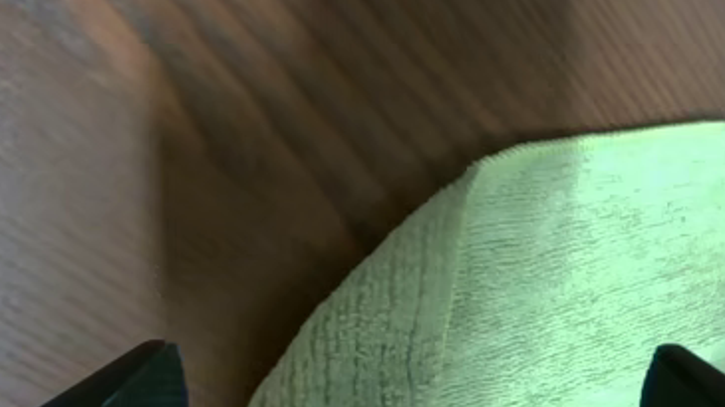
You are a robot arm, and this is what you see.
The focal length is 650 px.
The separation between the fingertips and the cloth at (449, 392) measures 5.0in.
